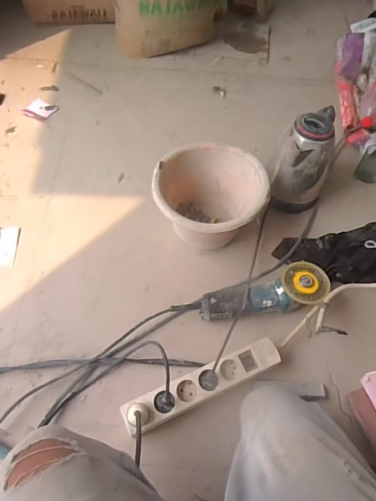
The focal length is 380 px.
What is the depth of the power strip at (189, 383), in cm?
70.6
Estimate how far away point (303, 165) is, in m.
0.883
